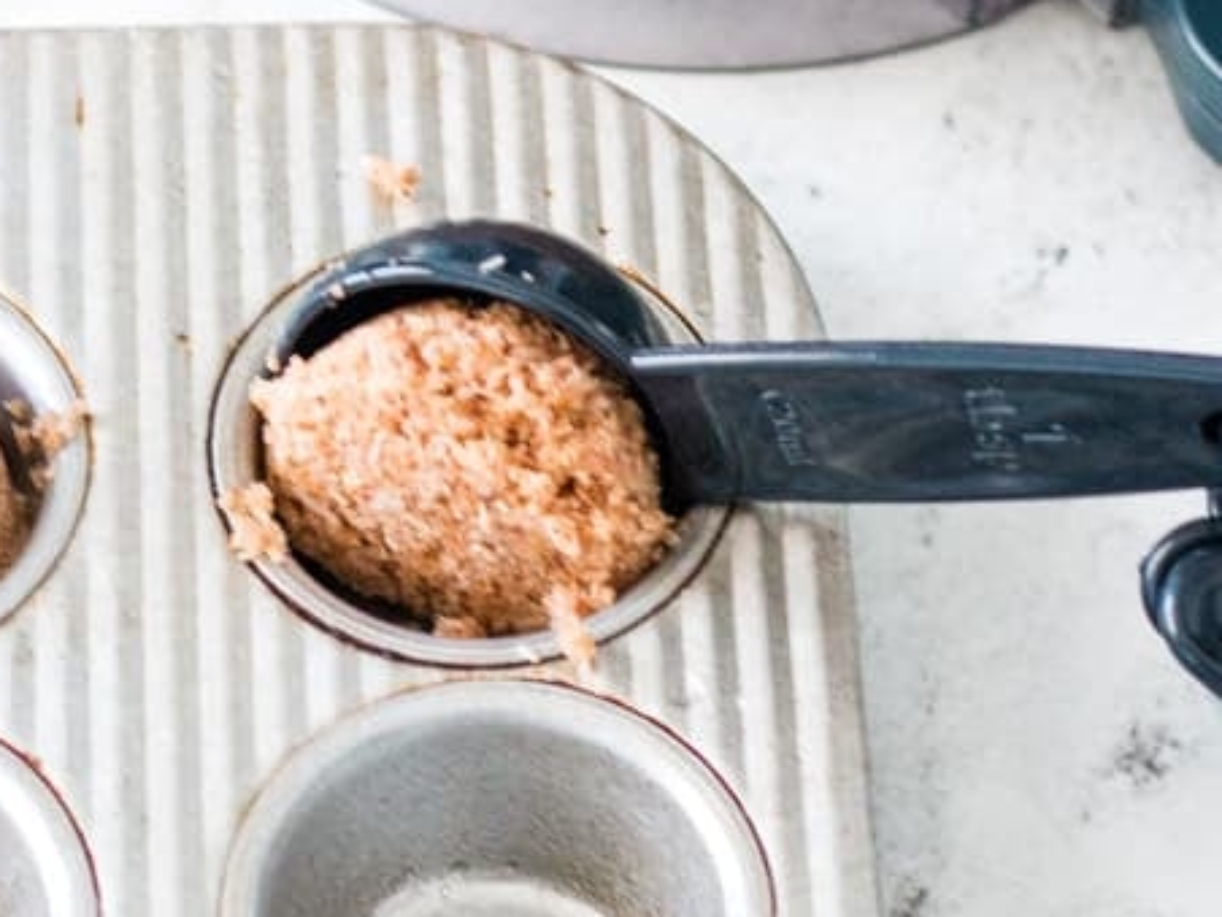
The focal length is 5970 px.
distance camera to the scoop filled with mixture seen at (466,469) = 52.8 cm
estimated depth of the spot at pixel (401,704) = 52.2 cm
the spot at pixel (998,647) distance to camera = 55.7 cm
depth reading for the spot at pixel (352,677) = 52.4 cm
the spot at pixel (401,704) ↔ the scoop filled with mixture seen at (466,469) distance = 2.2 cm
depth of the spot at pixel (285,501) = 53.5 cm
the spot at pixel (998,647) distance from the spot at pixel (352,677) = 6.9 cm
